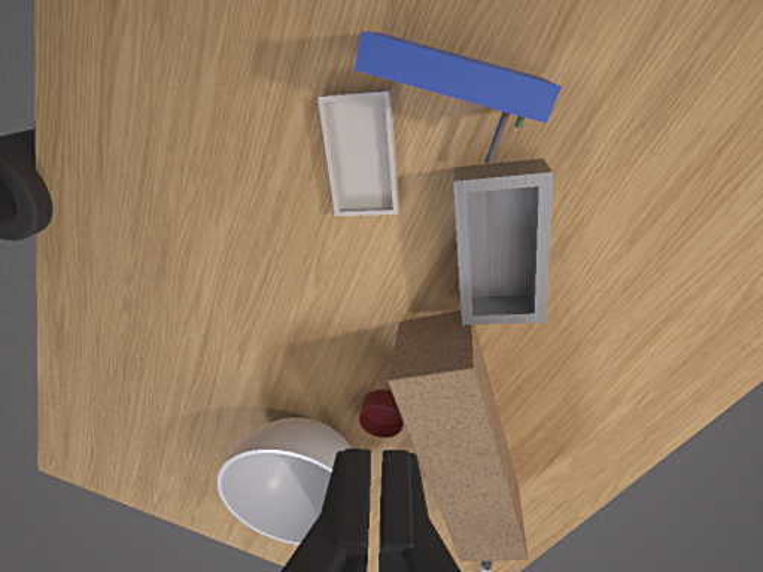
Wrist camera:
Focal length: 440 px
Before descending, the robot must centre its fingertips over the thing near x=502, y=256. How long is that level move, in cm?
7.0 cm
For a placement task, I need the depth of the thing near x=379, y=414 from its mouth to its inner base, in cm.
1.8 cm
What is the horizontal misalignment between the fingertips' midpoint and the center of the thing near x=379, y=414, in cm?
24.5 cm
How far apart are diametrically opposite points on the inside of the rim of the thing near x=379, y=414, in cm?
4.6 cm
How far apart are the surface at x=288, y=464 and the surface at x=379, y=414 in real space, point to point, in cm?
14.3 cm
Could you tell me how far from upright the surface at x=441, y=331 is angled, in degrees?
0°
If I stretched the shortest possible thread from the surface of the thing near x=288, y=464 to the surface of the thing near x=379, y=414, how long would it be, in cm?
2.2 cm
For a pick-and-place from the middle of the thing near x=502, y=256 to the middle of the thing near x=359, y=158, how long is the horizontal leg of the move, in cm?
12.9 cm
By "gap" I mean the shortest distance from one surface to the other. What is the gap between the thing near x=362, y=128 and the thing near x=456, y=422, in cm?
10.7 cm
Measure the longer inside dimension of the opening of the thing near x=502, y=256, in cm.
10.4 cm
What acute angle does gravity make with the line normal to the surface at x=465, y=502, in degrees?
0°
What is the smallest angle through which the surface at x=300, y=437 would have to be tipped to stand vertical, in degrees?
10°
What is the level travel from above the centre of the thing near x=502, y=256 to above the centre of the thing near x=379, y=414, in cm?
22.6 cm
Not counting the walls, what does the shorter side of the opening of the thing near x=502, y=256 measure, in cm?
4.8 cm
